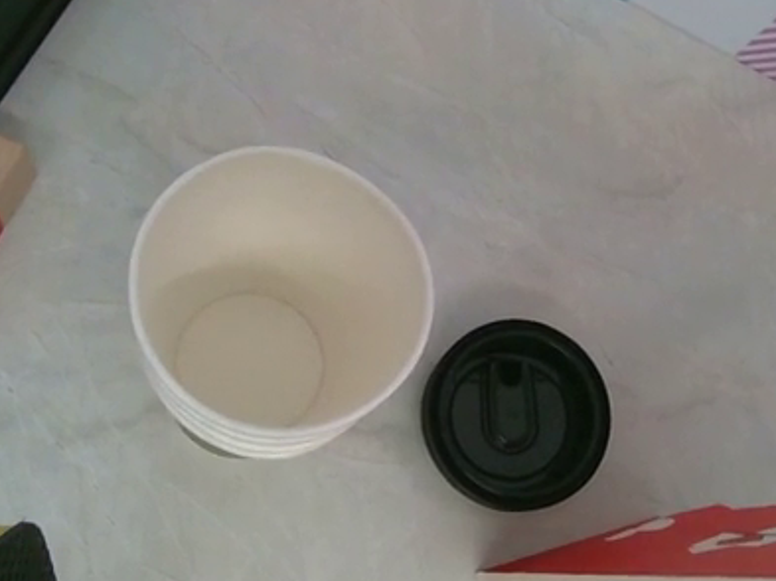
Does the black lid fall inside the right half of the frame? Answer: yes
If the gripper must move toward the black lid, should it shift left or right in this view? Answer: right
